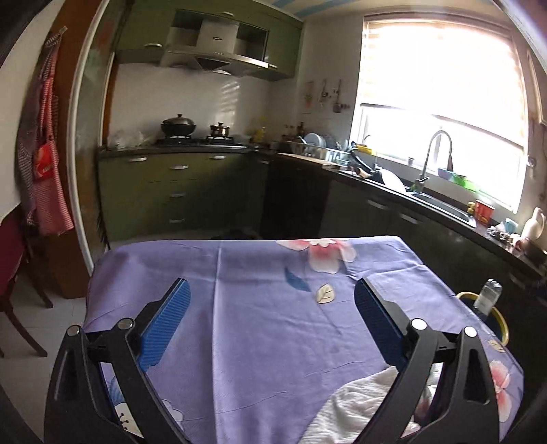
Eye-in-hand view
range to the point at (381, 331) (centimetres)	7.5
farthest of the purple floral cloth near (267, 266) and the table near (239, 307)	purple floral cloth
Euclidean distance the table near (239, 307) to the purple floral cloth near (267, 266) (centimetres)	9.9
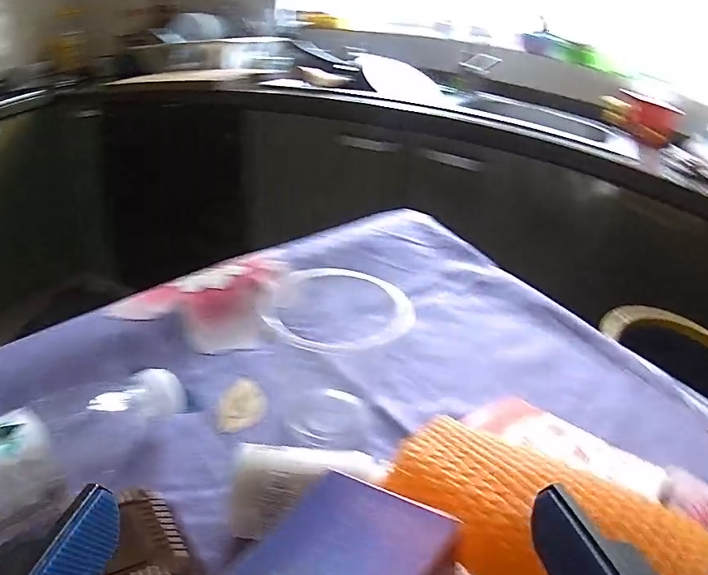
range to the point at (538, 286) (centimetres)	91.5
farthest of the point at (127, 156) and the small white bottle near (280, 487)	point at (127, 156)
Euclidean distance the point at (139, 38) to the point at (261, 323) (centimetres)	166.8
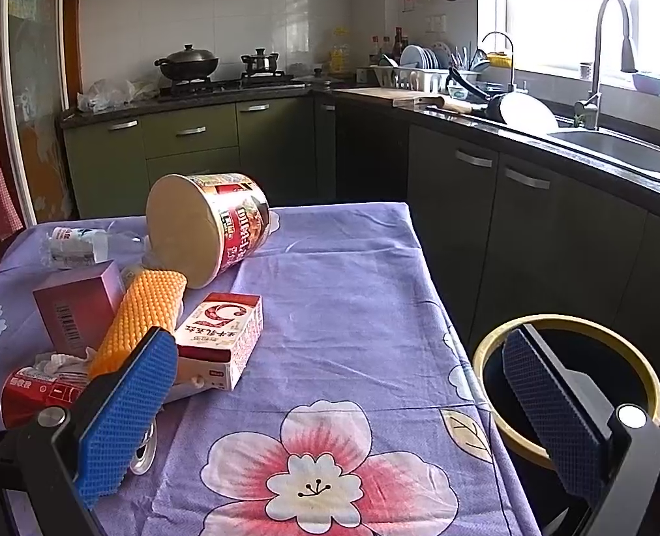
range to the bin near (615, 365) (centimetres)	40.3
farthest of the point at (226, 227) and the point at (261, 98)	point at (261, 98)
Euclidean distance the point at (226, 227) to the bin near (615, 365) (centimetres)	49.9
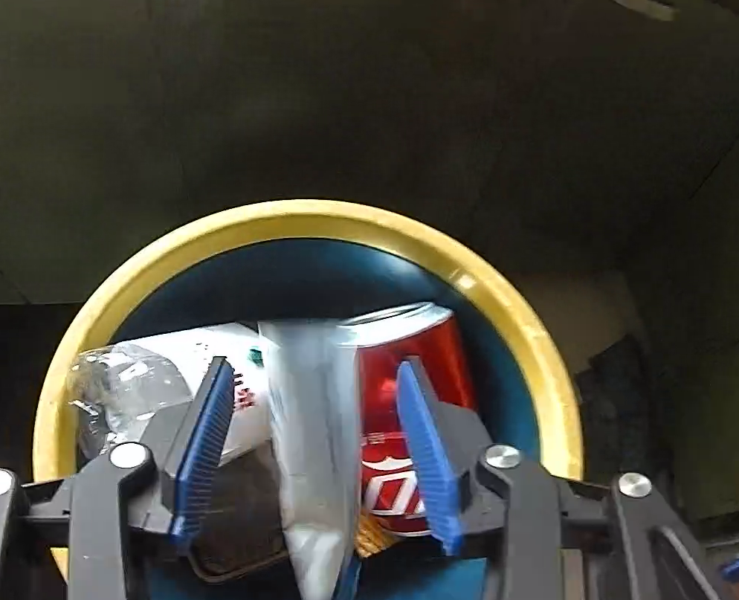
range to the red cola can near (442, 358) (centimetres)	21.1
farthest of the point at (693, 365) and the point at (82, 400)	point at (693, 365)
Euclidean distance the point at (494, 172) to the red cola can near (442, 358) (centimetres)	48.8
